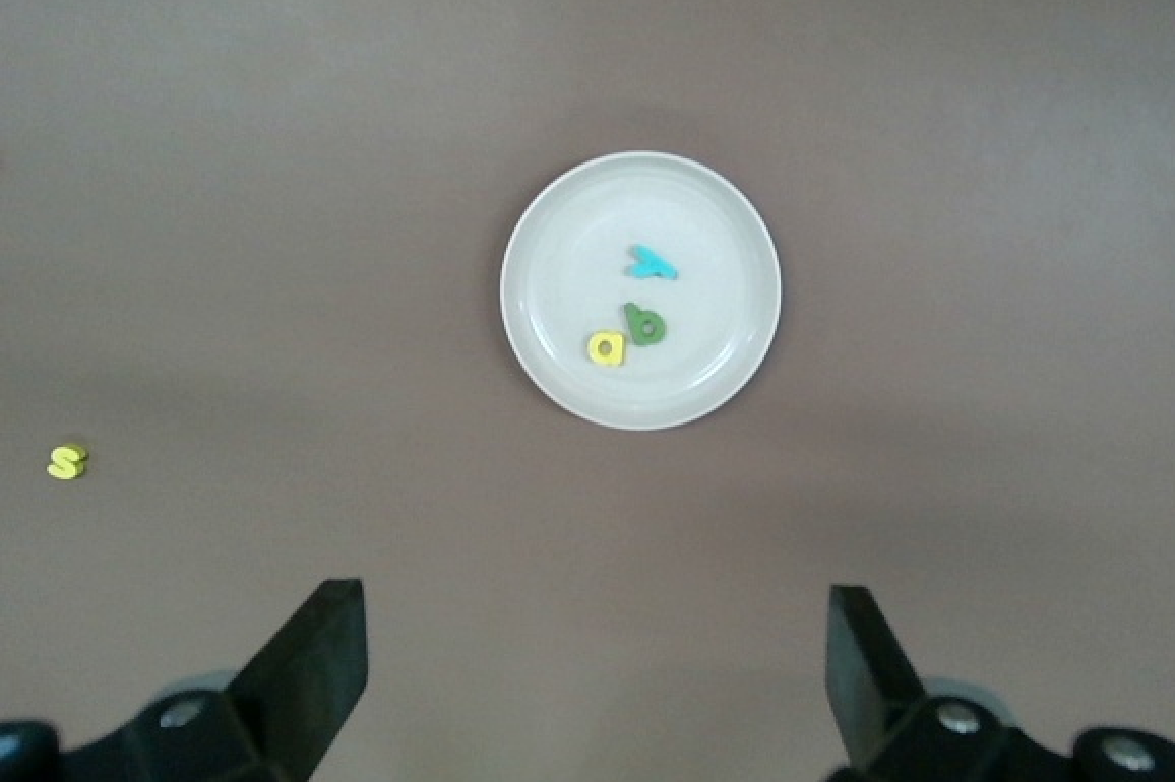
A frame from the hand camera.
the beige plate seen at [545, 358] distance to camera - 57.1 centimeters
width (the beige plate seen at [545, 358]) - 20.0 centimeters
